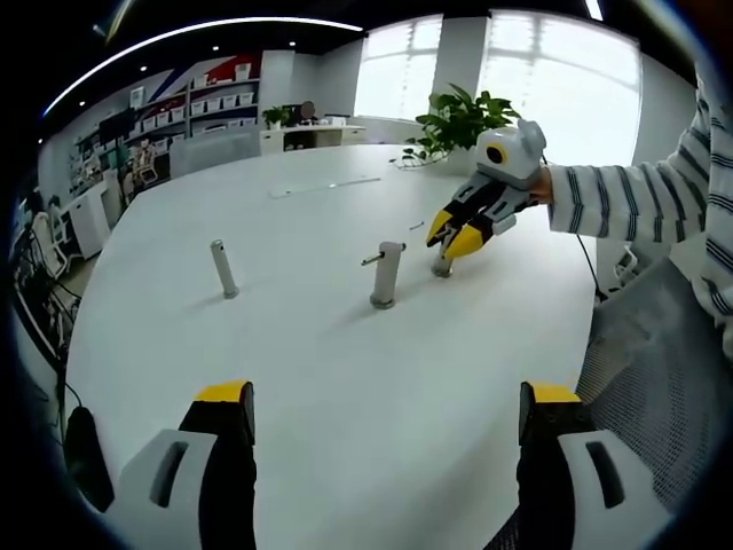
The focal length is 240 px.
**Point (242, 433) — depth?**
About 6.3 centimeters

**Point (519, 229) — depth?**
About 47.0 centimeters

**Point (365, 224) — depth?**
About 38.6 centimeters

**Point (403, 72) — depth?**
About 251.0 centimeters

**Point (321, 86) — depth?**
About 369.4 centimeters

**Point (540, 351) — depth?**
About 21.1 centimeters

